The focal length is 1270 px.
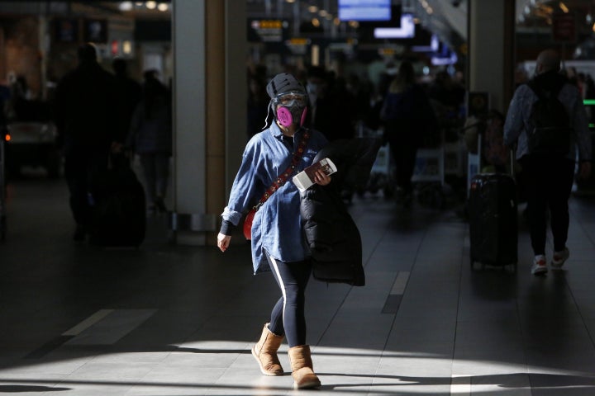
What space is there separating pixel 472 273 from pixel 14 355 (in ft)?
15.1

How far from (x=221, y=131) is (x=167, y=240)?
140 centimetres

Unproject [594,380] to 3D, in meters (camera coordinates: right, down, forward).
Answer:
(1.58, 0.97, 6.76)

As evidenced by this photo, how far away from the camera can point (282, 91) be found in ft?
21.9

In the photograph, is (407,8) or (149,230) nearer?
(149,230)

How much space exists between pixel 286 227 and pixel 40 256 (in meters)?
6.02

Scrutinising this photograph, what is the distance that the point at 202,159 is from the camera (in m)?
12.8

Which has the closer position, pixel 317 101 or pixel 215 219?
pixel 215 219

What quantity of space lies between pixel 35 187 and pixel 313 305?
1251cm

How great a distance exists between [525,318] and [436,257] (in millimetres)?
3308

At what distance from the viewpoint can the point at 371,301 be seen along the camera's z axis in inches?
371

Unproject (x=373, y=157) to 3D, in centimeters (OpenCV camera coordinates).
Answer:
(39, -21, 662)

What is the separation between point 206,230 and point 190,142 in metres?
0.91

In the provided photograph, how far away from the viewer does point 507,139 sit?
10672mm

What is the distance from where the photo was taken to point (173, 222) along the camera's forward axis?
1301 centimetres

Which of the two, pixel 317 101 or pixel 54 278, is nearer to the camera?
pixel 54 278

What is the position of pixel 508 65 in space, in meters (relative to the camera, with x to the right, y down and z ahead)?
(2.71, -1.70, 16.30)

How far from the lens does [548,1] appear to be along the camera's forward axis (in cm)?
2564

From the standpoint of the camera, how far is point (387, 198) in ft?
61.4

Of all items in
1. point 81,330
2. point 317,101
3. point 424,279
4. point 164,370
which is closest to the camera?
point 164,370

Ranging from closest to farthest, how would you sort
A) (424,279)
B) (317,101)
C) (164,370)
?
1. (164,370)
2. (424,279)
3. (317,101)

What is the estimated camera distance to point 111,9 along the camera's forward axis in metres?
40.8

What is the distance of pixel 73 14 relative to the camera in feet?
132
